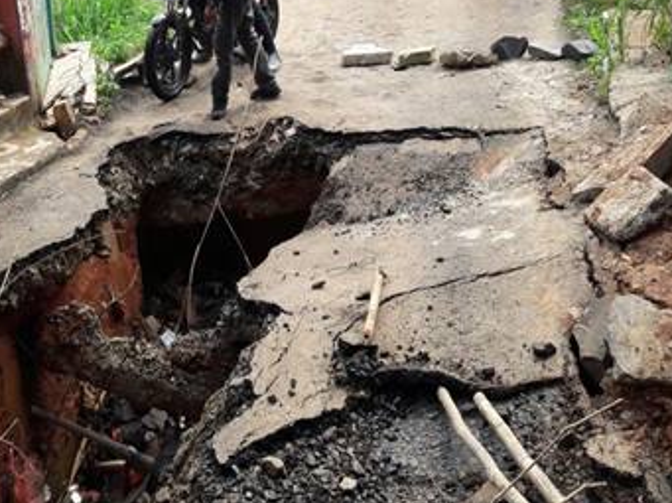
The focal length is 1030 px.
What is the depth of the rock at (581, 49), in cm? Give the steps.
Edge pixels: (560, 49), (597, 49)
Actual size: about 23.2 cm
Size in the image = 597 - 560 = 37 px
Distance = focal length * actual size / size in the image = 1030 * 23.2 / 37 = 645.8 cm
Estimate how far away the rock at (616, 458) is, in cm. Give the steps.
Edge pixels: (585, 454), (641, 454)
Actual size: about 17.2 cm
Size in the image = 641 - 585 = 56 px
Distance = focal length * actual size / size in the image = 1030 * 17.2 / 56 = 316.4 cm
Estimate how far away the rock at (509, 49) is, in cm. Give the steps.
Edge pixels: (489, 48), (527, 48)
Actual size: about 25.5 cm
Size in the image = 527 - 489 = 38 px
Distance = focal length * actual size / size in the image = 1030 * 25.5 / 38 = 691.2 cm
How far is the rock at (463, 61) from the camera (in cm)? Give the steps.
Edge pixels: (437, 59), (496, 59)
Actual size: about 38.9 cm
Size in the image = 496 - 437 = 59 px
Distance = focal length * actual size / size in the image = 1030 * 38.9 / 59 = 679.1 cm
